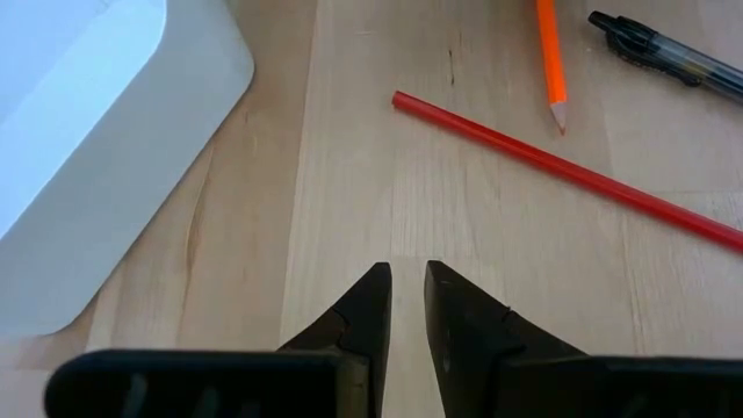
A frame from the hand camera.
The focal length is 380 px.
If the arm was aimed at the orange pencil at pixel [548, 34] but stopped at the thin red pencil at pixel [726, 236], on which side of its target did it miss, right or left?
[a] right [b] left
[a] right
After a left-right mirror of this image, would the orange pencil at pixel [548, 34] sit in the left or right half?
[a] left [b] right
[a] left
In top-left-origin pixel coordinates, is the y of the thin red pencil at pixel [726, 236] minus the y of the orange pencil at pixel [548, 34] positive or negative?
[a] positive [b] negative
[a] positive
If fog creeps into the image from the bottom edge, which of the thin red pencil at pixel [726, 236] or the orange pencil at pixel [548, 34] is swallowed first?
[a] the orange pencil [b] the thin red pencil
[b] the thin red pencil
